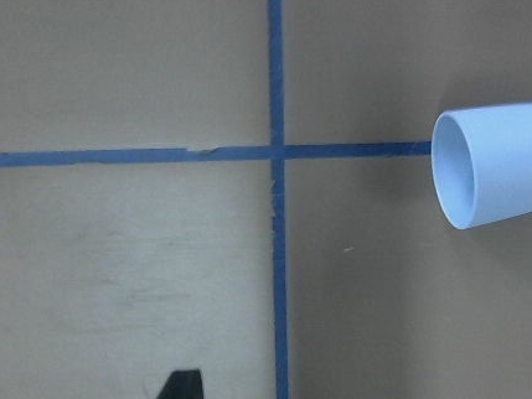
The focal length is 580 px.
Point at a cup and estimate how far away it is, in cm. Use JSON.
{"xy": [507, 160], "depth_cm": 35.3}
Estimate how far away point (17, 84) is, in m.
0.392
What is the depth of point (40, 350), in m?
0.434
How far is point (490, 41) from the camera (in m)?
0.409
